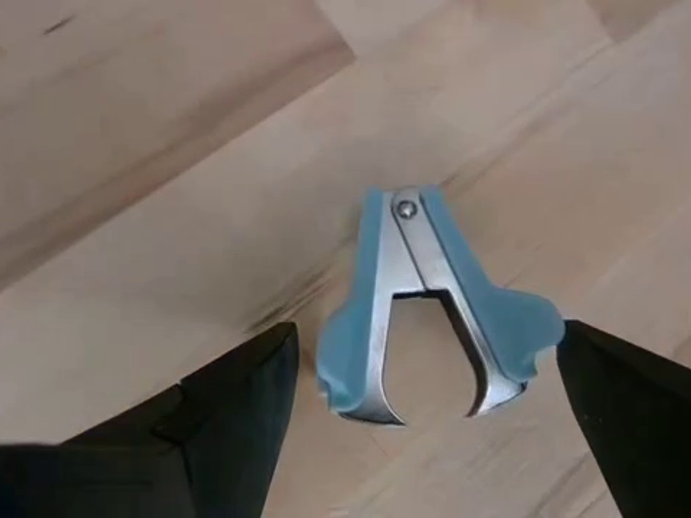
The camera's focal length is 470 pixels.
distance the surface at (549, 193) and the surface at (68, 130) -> 5 inches
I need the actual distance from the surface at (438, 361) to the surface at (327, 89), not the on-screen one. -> 3 inches
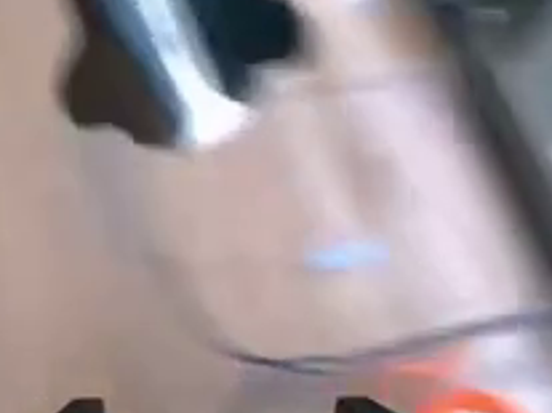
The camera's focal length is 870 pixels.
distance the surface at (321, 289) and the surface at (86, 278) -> 4 inches
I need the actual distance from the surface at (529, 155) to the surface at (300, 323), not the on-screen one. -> 7 inches
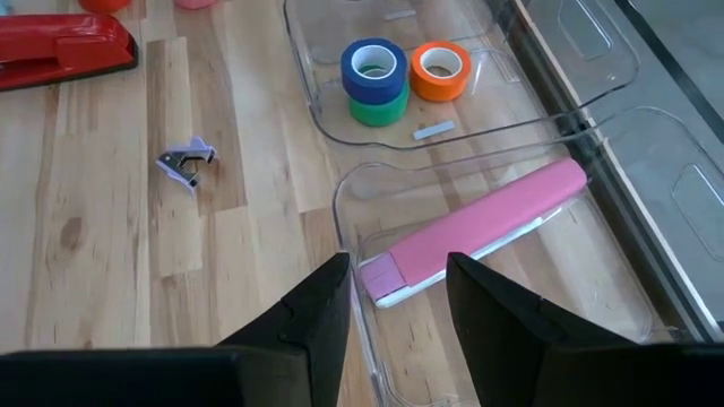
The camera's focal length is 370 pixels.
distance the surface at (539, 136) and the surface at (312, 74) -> 10 inches
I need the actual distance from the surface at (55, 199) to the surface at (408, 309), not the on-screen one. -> 13 inches
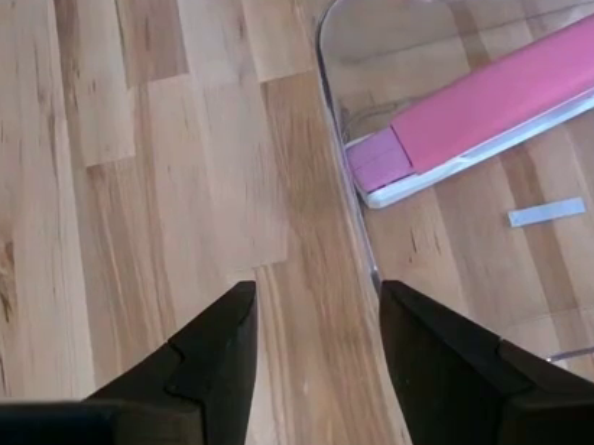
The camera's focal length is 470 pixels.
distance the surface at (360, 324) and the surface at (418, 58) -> 7 inches
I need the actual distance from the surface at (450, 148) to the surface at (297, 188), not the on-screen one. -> 4 inches
